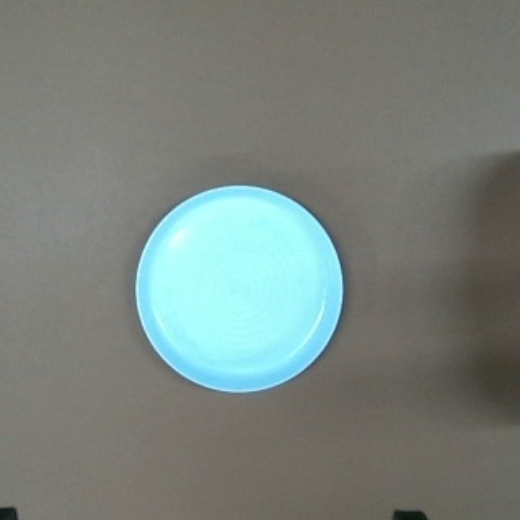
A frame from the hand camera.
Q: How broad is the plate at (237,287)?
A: 187 mm
